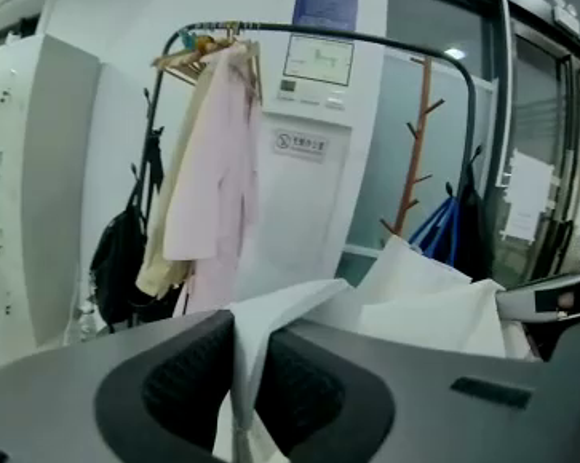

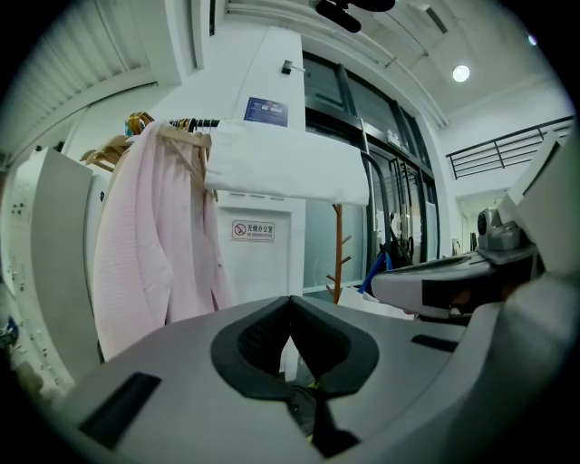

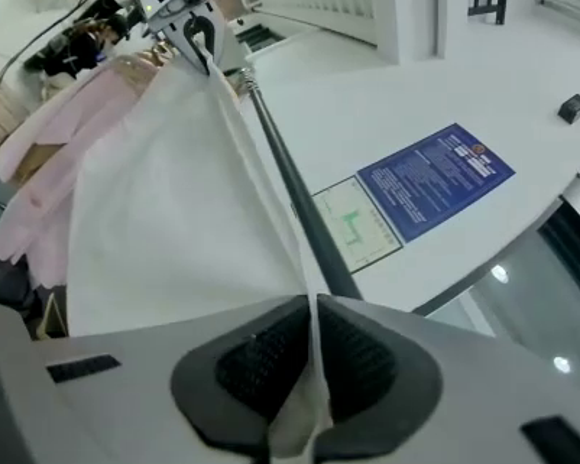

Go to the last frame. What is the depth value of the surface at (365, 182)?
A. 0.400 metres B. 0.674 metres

B.

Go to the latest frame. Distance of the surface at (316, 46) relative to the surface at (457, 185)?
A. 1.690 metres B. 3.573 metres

A.

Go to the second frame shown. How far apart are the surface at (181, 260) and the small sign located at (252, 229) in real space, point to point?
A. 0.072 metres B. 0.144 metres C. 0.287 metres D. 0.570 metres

D.

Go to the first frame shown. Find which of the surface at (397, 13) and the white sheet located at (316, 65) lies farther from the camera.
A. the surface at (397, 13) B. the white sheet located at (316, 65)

A.

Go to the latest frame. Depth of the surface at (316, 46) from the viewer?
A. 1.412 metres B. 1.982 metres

A.

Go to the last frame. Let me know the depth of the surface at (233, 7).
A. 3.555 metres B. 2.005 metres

A.

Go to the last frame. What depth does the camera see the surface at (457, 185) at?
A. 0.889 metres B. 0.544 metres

B.

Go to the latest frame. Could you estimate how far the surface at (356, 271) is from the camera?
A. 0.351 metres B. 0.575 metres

B.

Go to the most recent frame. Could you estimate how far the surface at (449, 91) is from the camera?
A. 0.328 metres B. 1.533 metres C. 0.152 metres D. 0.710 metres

D.

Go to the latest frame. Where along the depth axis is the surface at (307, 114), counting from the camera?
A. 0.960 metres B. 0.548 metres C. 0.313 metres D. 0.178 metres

A.

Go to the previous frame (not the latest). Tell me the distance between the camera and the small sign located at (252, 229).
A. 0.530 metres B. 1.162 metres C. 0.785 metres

C.

